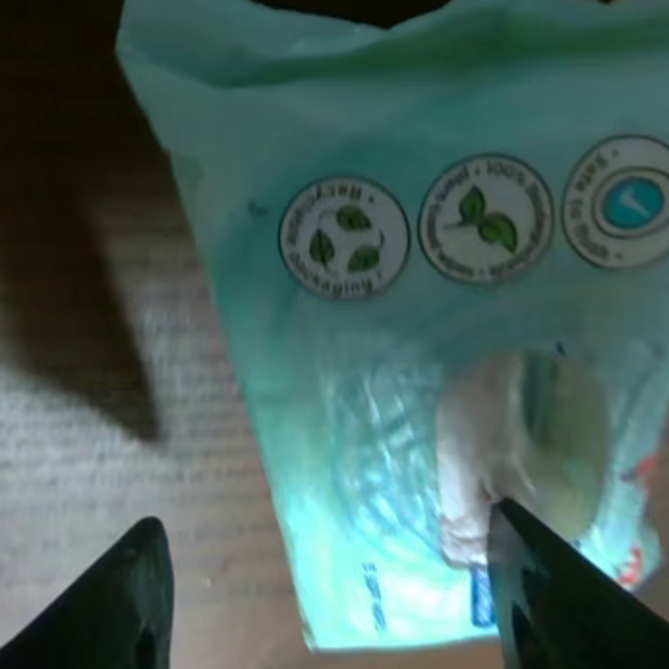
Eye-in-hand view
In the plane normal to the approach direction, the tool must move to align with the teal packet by 0.8 inches right and 2.2 inches up.
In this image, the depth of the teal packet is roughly 3.5 inches.
